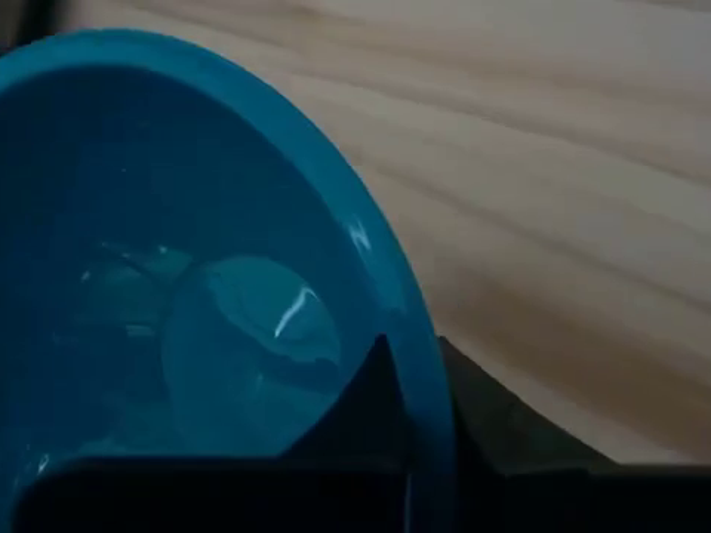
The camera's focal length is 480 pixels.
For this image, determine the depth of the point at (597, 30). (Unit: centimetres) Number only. 18.7
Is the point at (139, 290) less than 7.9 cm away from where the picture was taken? No
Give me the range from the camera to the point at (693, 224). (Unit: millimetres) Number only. 161
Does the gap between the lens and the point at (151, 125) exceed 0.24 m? No
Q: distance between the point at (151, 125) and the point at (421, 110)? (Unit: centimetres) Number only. 13.9
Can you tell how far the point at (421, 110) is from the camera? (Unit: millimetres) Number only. 231
